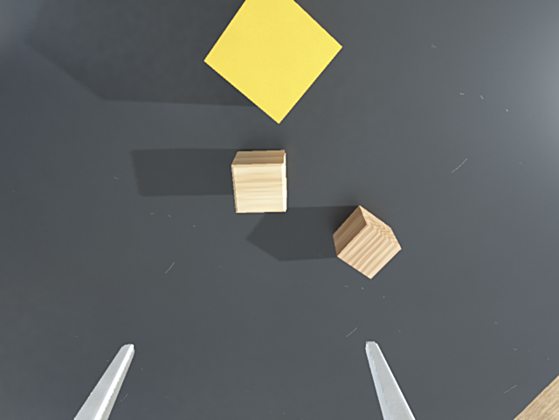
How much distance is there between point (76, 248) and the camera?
0.936 ft

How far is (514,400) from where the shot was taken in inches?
13.26

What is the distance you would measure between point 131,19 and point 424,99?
18.0cm

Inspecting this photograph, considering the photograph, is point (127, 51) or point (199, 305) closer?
point (127, 51)

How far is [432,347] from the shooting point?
31.5 centimetres

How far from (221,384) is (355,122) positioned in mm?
254

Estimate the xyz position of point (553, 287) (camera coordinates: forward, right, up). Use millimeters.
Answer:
(287, 206, -58)

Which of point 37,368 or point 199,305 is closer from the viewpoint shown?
point 199,305

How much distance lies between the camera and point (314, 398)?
344 mm

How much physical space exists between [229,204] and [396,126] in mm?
122

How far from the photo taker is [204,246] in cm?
28.1

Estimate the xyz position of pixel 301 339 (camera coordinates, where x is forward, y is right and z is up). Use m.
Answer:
(0.315, 0.018, -0.107)

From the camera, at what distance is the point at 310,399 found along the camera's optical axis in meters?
0.344

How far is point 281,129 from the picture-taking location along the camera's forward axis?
24.4 cm

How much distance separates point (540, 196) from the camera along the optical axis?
0.843 ft

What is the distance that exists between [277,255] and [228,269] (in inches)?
1.56
